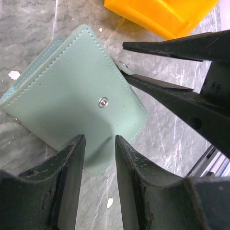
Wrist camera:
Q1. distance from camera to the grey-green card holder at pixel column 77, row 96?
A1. 5.1in

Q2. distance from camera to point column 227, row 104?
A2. 5.4in

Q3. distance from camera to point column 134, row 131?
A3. 6.7in

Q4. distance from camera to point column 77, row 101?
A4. 5.2in

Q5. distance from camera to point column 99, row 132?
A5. 6.0in

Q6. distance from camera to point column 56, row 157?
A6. 3.6in

